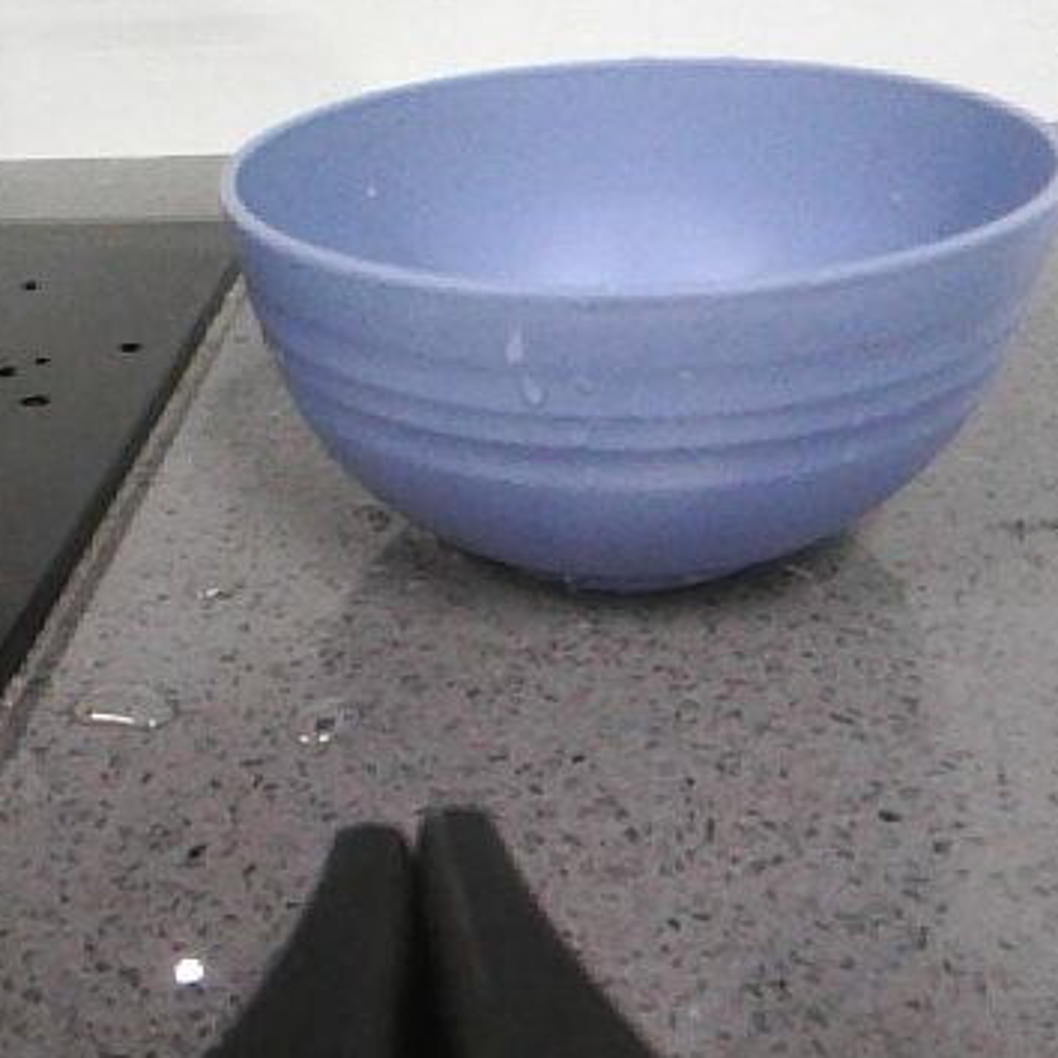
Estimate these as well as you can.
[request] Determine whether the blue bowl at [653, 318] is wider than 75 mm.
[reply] yep
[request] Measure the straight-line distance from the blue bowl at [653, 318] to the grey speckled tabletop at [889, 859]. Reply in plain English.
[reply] Approximately 84 mm.
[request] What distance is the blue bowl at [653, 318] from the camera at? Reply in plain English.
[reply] About 202 mm from the camera.
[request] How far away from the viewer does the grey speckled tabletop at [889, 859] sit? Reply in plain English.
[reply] I'd estimate 208 mm.
